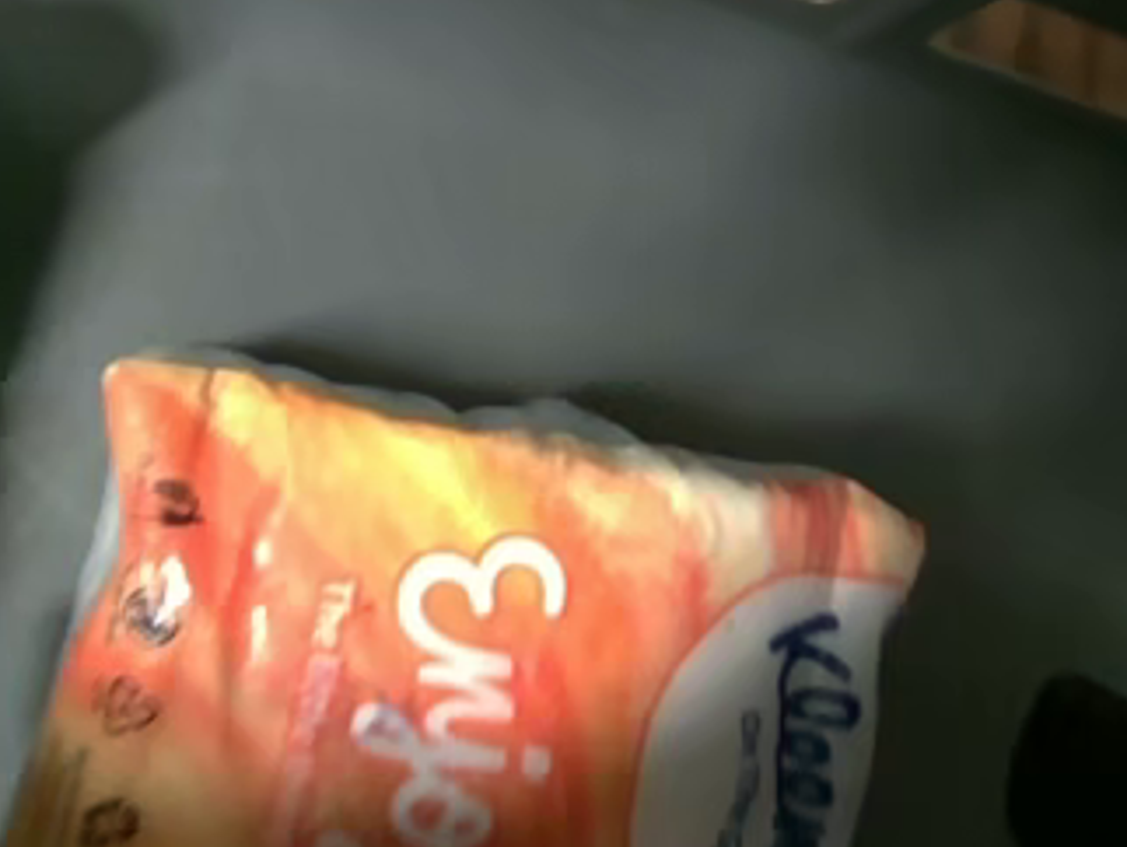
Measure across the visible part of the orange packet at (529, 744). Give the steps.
Real size ~ 6.7 cm
Endpoints: (65, 660), (857, 804)
Size in the image = sqrt((857 - 65)**2 + (804 - 660)**2) = 805 px
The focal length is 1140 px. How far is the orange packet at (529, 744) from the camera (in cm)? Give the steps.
Distance from the camera = focal length * real size / size in the image = 1140 * 6.7 / 805 = 9.5 cm
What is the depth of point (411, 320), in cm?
11.5
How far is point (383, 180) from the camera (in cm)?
11.4
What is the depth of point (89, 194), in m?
0.110
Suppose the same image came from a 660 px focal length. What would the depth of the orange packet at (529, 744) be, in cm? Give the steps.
Distance from the camera = focal length * real size / size in the image = 660 * 6.7 / 805 = 5.5 cm
